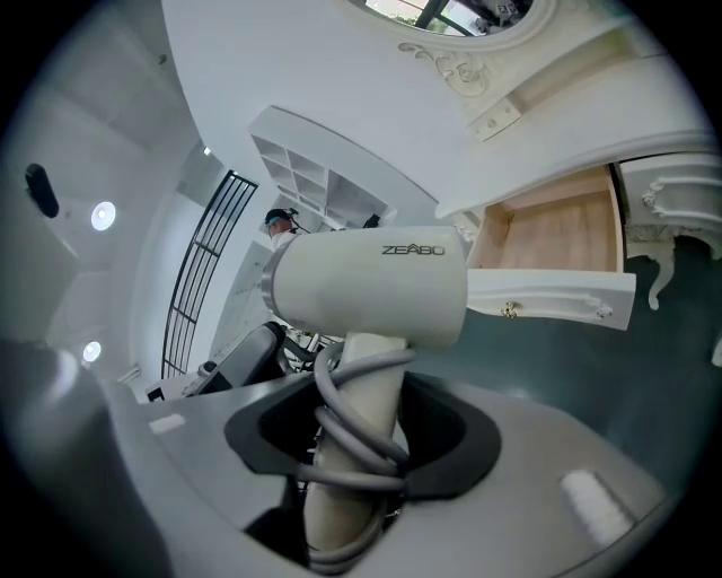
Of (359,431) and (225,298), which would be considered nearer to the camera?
(359,431)

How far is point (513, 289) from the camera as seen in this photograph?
0.216 meters

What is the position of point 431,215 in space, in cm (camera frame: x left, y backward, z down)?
(-50.5, -108.3, -50.4)

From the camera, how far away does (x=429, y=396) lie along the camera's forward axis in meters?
0.069

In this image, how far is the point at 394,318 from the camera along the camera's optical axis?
0.286 ft

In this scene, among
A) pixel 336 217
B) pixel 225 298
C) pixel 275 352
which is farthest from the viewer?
pixel 225 298

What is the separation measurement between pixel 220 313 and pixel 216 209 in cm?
205.1

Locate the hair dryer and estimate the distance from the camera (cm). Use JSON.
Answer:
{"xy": [368, 288], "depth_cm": 8.8}

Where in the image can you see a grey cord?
(363, 435)

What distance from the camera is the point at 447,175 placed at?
2.587 ft

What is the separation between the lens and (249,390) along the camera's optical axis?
0.066 meters

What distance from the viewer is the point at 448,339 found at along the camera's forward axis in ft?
0.281

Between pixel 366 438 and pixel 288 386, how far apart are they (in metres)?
0.046

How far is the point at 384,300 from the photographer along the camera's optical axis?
0.087m

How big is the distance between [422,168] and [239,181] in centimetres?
342.1

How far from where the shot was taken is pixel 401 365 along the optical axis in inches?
3.49

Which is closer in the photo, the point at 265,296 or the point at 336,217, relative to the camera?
the point at 265,296

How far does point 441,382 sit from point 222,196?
403.5 centimetres

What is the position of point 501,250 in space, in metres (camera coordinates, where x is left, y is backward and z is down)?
(-0.367, -0.358, -0.095)
